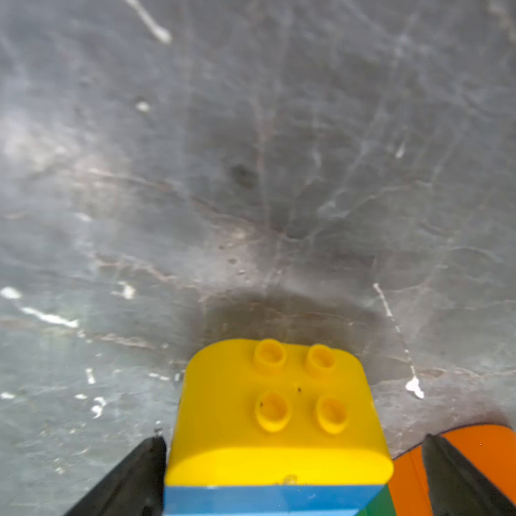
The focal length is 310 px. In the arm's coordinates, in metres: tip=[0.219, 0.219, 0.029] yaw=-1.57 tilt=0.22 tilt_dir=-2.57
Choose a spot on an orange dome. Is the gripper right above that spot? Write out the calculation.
Orange dome: pixel (496, 461)
Going straight down, the gripper lands at: (299, 454)
Gap right in the picture ≈ 0.090 m
Gap up in the picture ≈ -0.047 m
Picture right, in the arm's axes = (cos(yaw), sin(yaw)) = (cos(-1.57), sin(-1.57)) = (0.001, -1.000)
Picture up, in the arm's axes = (-sin(yaw), cos(yaw)) = (1.000, 0.001)
Move = gap right * picture right + gap up * picture up = 0.090 * (0.001, -1.000) + (-0.047) * (1.000, 0.001) = (-0.047, -0.090) m
New position = tip + move = (0.219, 0.219) + (-0.047, -0.090) = (0.172, 0.129) m
Length of the move = sqrt((-0.047)^2 + (-0.090)^2) = 0.102 m
Lined up (within 0.02 m)? 0.102 >= 0.02, so no
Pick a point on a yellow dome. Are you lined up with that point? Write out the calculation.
Yellow dome: pixel (276, 408)
Going straight down, the gripper lands at: (299, 454)
Gap right in the picture ≈ -0.006 m
Gap up in the picture ≈ 0.025 m
Picture right, in the arm's axes = (cos(yaw), sin(yaw)) = (cos(-1.57), sin(-1.57)) = (0.001, -1.000)
Picture up, in the arm's axes = (-sin(yaw), cos(yaw)) = (1.000, 0.001)
Move = gap right * picture right + gap up * picture up = -0.006 * (0.001, -1.000) + 0.025 * (1.000, 0.001) = (0.025, 0.006) m
New position = tip + move = (0.219, 0.219) + (0.025, 0.006) = (0.244, 0.225) m
Length of the move = sqrt(0.025^2 + 0.006^2) = 0.026 m
Lined up (within 0.02 m)? 0.026 >= 0.02, so no
